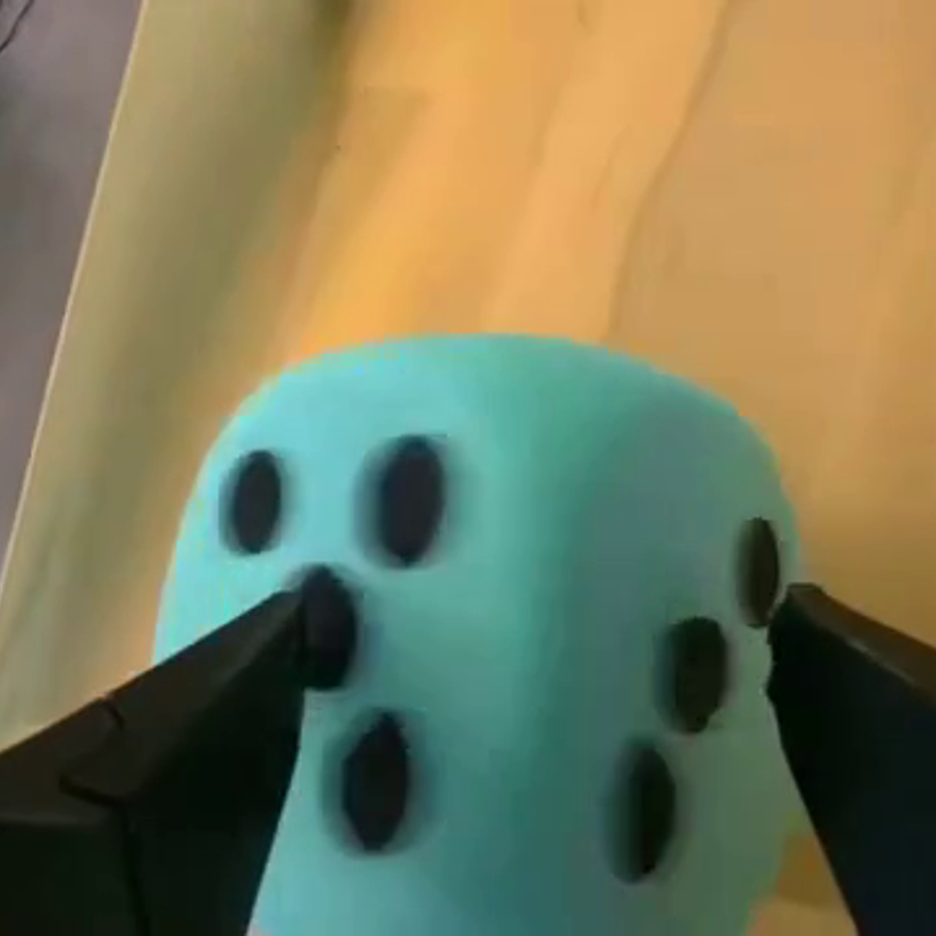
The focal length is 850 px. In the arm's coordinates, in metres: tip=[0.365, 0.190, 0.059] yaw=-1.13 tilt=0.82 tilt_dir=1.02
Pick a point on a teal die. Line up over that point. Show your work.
Teal die: at (500, 612)
Going straight down, the gripper lands at: (532, 621)
Gap right in the image: about 0.005 m (measured parallel to the ground, though from here the point appears left of the landing spot)
Gap up in the image: about -0.002 m
Image right, in the arm's axes = (cos(yaw), sin(yaw)) = (cos(-1.13), sin(-1.13)) = (0.427, -0.904)
Image up, in the arm's axes = (-sin(yaw), cos(yaw)) = (0.904, 0.427)
Move = gap right * image right + gap up * image up = 0.005 * (0.427, -0.904) + (-0.002) * (0.904, 0.427) = (0.000, -0.005) m
Goal = tip + move = (0.365, 0.190) + (0.000, -0.005) = (0.365, 0.185) m
Distance to move = sqrt(0.000^2 + (-0.005)^2) = 0.005 m
Lined up to begin with (within 0.02 m)? 0.005 < 0.02, so yes
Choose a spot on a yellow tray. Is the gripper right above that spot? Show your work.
Yellow tray: at (659, 180)
Going straight down, the gripper lands at: (532, 621)
Gap right in the image: about 0.002 m
Gap up in the image: about 0.113 m
Image right, in the arm's axes = (cos(yaw), sin(yaw)) = (cos(-1.13), sin(-1.13)) = (0.427, -0.904)
Image up, in the arm's axes = (-sin(yaw), cos(yaw)) = (0.904, 0.427)
Move = gap right * image right + gap up * image up = 0.002 * (0.427, -0.904) + 0.113 * (0.904, 0.427) = (0.103, 0.046) m
Goal = tip + move = (0.365, 0.190) + (0.103, 0.046) = (0.468, 0.236) m
Distance to move = sqrt(0.103^2 + 0.046^2) = 0.113 m
Lined up (within 0.02 m)? 0.113 >= 0.02, so no
